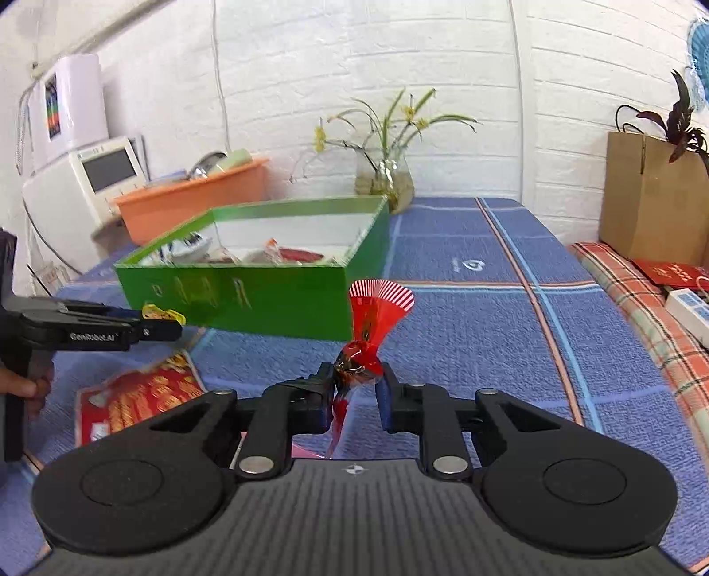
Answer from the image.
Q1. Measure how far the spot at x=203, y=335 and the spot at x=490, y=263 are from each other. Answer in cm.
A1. ~32.4 cm

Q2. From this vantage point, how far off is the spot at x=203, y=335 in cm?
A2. About 29.2 cm from the camera.

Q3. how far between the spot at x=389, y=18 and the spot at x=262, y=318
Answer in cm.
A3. Best guess: 63.8 cm.

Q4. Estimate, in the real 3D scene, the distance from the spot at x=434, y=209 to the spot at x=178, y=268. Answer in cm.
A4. It's about 46.5 cm.

